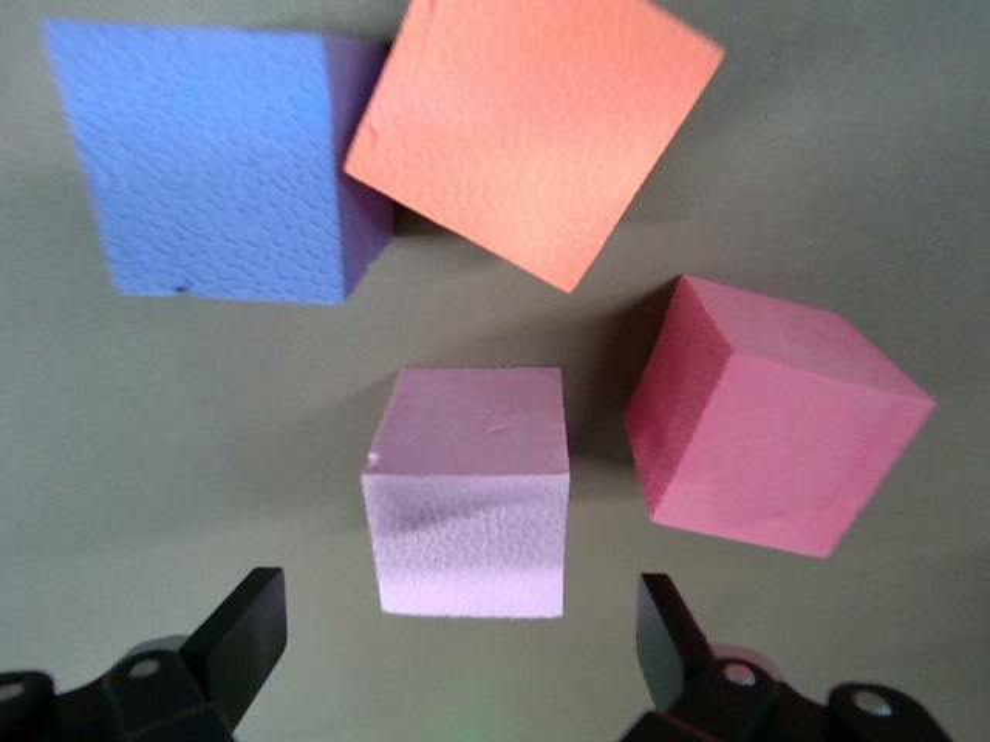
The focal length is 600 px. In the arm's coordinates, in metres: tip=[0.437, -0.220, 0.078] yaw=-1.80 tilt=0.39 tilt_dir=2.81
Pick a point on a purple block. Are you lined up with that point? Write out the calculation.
Purple block: pixel (466, 479)
Going straight down, the gripper lands at: (468, 548)
Offset right in the picture ~ 0.000 m
Offset up in the picture ~ 0.027 m
Picture right, in the arm's axes = (cos(yaw), sin(yaw)) = (cos(-1.80), sin(-1.80)) = (-0.227, -0.974)
Picture up, in the arm's axes = (-sin(yaw), cos(yaw)) = (0.974, -0.227)
Move = offset right * picture right + offset up * picture up = 0.000 * (-0.227, -0.974) + 0.027 * (0.974, -0.227) = (0.026, -0.006) m
Goal = tip + move = (0.437, -0.220) + (0.026, -0.006) = (0.463, -0.226) m
Length of the move = sqrt(0.026**2 + (-0.006)**2) = 0.027 m
Lined up (within 0.02 m)? 0.027 >= 0.02, so no
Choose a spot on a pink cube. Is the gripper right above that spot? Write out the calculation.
Pink cube: pixel (768, 416)
Going straight down, the gripper lands at: (468, 548)
Offset right in the picture ~ 0.083 m
Offset up in the picture ~ 0.046 m
Picture right, in the arm's axes = (cos(yaw), sin(yaw)) = (cos(-1.80), sin(-1.80)) = (-0.227, -0.974)
Picture up, in the arm's axes = (-sin(yaw), cos(yaw)) = (0.974, -0.227)
Move = offset right * picture right + offset up * picture up = 0.083 * (-0.227, -0.974) + 0.046 * (0.974, -0.227) = (0.026, -0.091) m
Goal = tip + move = (0.437, -0.220) + (0.026, -0.091) = (0.463, -0.311) m
Length of the move = sqrt(0.026**2 + (-0.091)**2) = 0.095 m
Lined up (within 0.02 m)? 0.095 >= 0.02, so no
